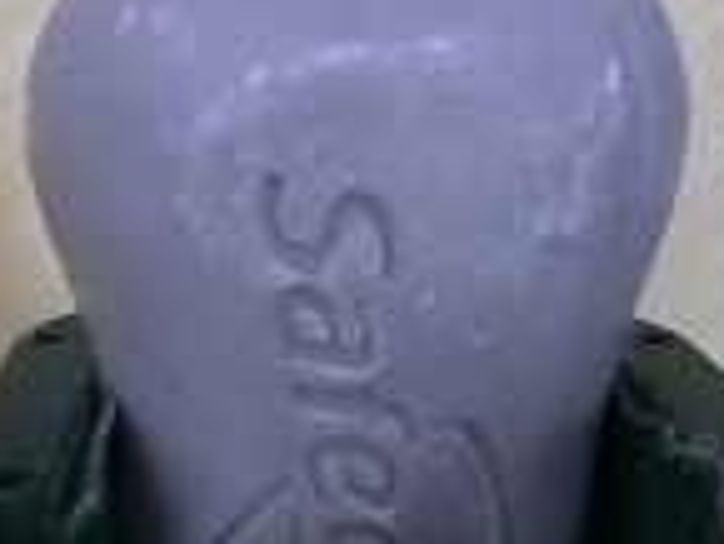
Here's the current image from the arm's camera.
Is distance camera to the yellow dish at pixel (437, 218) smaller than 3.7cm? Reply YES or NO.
not in this picture

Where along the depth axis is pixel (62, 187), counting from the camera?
7.6cm

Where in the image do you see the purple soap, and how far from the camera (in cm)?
(357, 336), 7.3cm

